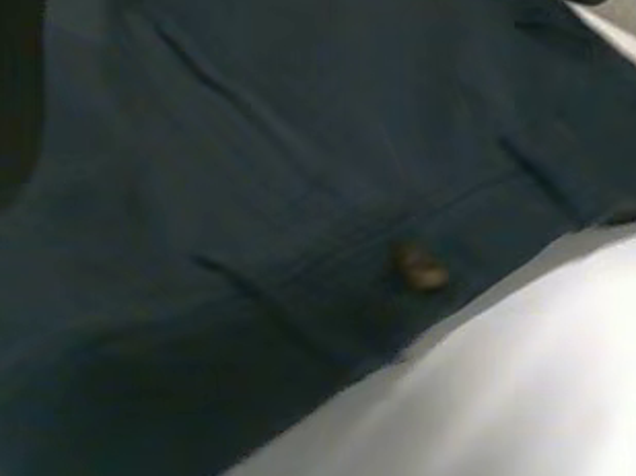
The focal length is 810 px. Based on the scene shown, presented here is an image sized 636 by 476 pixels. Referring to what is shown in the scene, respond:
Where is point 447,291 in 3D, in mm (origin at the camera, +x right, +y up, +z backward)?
(45, -18, -283)

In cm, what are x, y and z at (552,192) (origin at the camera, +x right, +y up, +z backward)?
(10.0, 1.9, -34.1)

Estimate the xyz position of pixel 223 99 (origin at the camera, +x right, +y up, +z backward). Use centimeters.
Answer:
(-3.8, 5.6, -32.5)

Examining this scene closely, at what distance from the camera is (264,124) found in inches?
12.46

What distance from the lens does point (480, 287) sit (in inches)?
11.49

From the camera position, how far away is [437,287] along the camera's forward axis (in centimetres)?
28.0

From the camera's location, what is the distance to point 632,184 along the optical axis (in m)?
0.364

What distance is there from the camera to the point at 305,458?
222 millimetres

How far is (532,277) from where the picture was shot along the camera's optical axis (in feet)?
1.024

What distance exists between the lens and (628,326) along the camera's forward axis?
12.00 inches

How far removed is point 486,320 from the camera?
0.935ft

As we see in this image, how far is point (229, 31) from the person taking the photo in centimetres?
35.8
